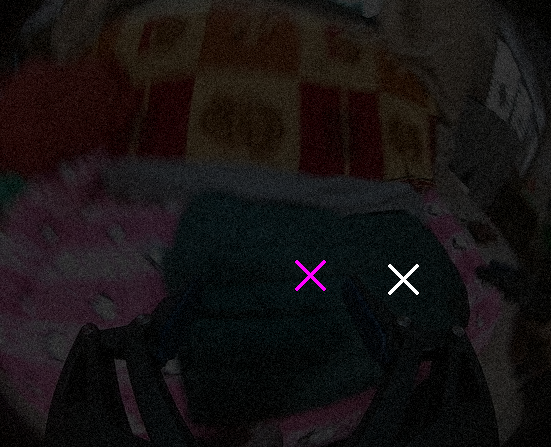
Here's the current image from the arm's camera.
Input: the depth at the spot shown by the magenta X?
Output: about 20.6 cm
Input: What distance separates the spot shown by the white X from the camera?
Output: about 21.9 cm
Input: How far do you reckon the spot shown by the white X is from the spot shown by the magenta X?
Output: about 12.5 cm
